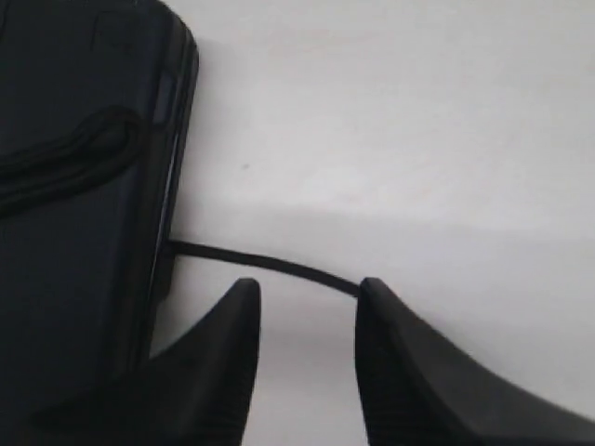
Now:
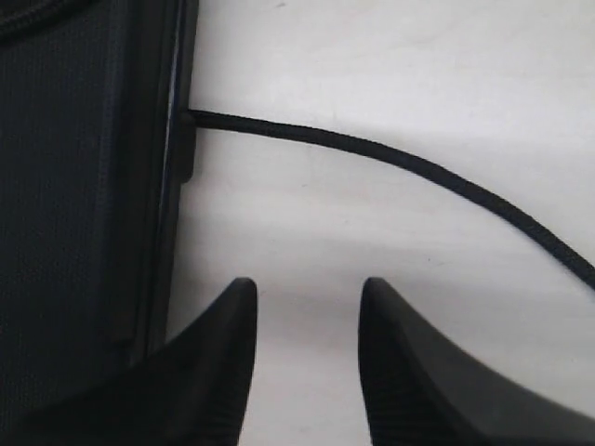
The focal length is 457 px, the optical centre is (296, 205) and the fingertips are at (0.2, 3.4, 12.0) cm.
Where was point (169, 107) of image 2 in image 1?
[158, 236]
